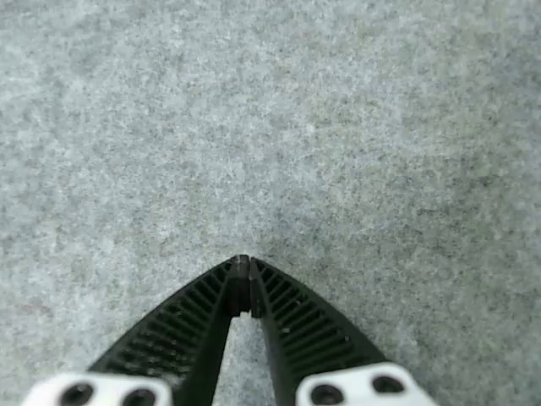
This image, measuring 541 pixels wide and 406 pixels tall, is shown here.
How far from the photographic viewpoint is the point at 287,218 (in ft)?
0.434

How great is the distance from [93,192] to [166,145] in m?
0.032

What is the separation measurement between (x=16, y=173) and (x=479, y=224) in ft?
0.547

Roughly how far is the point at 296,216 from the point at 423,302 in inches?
1.93

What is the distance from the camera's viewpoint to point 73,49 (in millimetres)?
149

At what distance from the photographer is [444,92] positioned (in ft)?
0.426

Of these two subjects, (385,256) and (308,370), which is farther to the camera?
(385,256)

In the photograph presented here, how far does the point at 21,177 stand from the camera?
0.483ft

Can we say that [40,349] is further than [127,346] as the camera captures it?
Yes

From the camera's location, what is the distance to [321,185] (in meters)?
0.132

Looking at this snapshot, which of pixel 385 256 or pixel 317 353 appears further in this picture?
pixel 385 256

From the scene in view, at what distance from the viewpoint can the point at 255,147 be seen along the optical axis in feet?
0.447

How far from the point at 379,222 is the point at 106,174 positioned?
0.099 metres

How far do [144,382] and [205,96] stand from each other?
3.93 inches

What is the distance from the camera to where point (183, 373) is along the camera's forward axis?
0.077 m

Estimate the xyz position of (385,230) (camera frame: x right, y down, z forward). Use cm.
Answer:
(4.1, 1.0, 12.8)

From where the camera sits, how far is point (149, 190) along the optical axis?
140 millimetres

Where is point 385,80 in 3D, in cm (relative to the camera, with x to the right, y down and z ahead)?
(4.3, -4.1, 13.3)

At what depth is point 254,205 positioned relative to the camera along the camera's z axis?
0.441ft

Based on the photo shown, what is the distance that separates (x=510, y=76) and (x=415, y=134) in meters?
0.036

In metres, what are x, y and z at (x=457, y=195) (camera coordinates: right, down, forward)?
(0.064, -0.001, 0.126)
